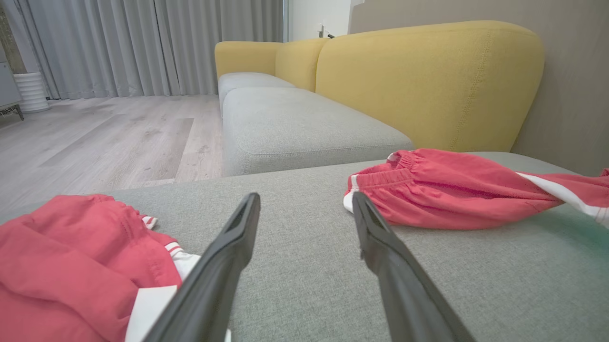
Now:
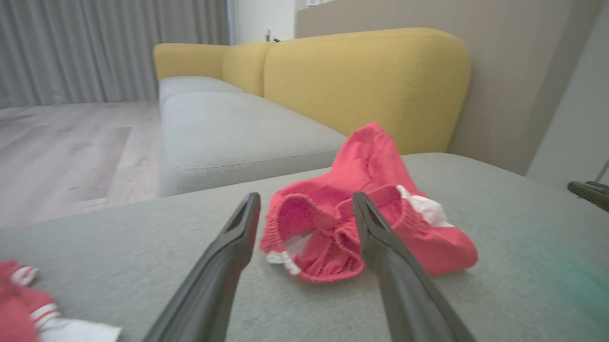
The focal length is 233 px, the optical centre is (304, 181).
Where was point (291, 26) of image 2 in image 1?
[346, 21]
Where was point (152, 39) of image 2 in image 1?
[212, 37]
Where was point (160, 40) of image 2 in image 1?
[219, 38]
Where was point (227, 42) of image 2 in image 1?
[281, 40]
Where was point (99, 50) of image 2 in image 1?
[168, 48]
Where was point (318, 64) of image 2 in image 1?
[374, 59]
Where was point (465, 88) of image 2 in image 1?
[537, 85]
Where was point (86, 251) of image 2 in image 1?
[190, 209]
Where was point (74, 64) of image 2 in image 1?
[147, 61]
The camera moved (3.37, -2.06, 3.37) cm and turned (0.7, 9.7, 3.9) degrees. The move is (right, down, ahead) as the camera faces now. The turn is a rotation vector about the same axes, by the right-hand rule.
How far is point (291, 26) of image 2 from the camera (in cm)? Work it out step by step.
Match in image 1: (346, 21)
Lens distortion: small
Corrected for the turn = (346, 21) rotated by (-0.7, -9.7, -3.9) degrees = (295, 26)
Shift in x = 295 - 291 = 4 px, too small to triangulate
Depth by eye: about 168.4 cm
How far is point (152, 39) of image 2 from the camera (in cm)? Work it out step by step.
Match in image 1: (212, 37)
Lens distortion: too large to triangulate
Depth by eye: about 268.7 cm
